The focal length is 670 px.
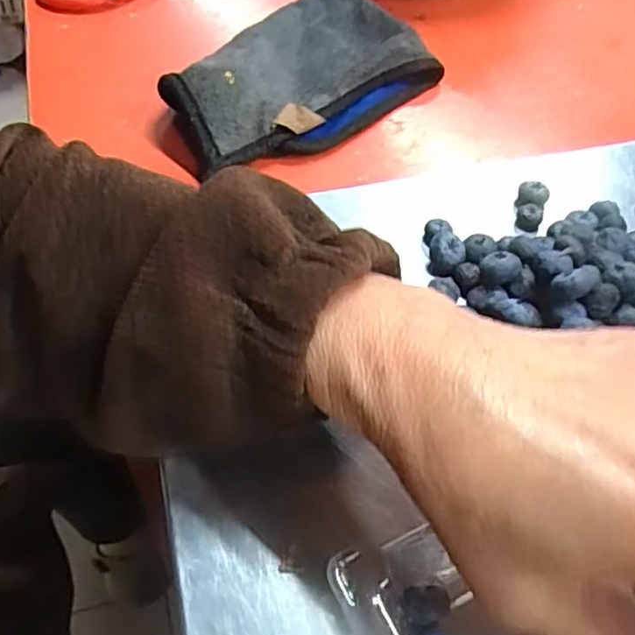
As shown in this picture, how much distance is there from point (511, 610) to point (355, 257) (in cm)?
11.3

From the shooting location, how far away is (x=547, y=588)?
0.619ft

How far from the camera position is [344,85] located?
47.9 centimetres

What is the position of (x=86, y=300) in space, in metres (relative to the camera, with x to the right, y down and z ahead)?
(-0.090, -0.007, 0.257)

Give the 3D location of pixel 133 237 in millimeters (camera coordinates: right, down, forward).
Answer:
(-69, -31, 248)

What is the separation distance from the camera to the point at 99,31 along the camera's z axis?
562mm

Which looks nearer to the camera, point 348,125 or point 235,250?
point 235,250

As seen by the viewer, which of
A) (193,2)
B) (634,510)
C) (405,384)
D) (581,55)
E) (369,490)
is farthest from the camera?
(193,2)

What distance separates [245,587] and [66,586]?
415 millimetres

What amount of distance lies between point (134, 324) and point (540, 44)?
0.48m

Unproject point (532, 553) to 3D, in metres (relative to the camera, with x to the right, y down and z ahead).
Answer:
(0.057, 0.061, 0.183)

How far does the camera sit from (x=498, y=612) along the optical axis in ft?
0.65

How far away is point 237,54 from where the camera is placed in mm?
468

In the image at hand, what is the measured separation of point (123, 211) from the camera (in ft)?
0.85

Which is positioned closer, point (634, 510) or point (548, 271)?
point (634, 510)

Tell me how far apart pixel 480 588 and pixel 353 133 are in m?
0.35

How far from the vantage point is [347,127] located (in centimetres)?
47.4

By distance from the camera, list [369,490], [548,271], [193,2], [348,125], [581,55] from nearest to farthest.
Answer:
[369,490] < [548,271] < [348,125] < [581,55] < [193,2]

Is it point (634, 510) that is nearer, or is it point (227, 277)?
point (634, 510)

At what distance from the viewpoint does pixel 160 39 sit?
0.56 metres

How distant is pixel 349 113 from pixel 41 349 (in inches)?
11.68

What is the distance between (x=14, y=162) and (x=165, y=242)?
0.10 meters

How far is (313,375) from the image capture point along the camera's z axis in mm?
215
